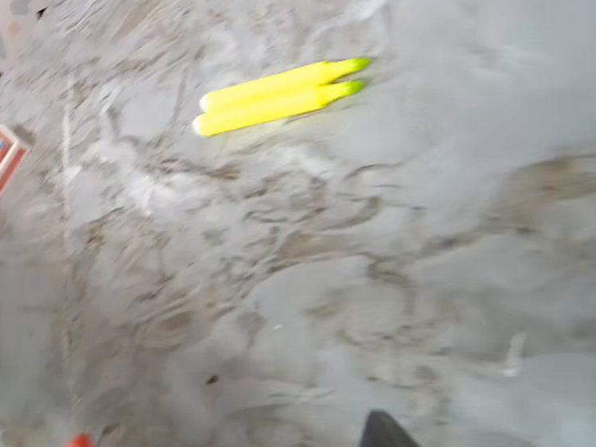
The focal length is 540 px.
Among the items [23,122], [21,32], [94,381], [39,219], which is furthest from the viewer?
[21,32]

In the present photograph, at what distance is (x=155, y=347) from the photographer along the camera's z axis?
34.5 cm

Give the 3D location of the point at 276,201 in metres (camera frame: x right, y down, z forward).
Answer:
(-0.017, -0.013, 0.341)

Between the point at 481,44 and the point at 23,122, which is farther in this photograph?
the point at 23,122

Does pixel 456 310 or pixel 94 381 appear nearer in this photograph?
pixel 456 310

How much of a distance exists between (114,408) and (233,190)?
0.151 meters

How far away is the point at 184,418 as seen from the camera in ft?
1.042

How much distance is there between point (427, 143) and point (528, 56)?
0.063m

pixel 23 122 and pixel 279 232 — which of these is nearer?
pixel 279 232

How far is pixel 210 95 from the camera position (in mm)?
381

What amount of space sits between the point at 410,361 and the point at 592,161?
114 mm

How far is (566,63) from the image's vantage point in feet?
0.958

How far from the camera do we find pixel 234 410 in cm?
30.6

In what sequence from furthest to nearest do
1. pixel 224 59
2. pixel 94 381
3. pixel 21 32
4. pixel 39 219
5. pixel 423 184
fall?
pixel 21 32, pixel 39 219, pixel 224 59, pixel 94 381, pixel 423 184

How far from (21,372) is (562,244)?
35.9 cm

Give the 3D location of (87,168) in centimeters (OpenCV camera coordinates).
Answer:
(-18.9, -4.4, 44.9)

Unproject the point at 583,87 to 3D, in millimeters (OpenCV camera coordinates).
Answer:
(127, -62, 285)

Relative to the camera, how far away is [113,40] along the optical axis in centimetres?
50.4

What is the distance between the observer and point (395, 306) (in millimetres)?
288

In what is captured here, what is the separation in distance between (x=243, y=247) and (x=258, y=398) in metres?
0.081

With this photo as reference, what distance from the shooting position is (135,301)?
0.366 m

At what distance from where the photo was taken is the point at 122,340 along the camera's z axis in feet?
1.183

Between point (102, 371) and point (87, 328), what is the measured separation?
36 millimetres
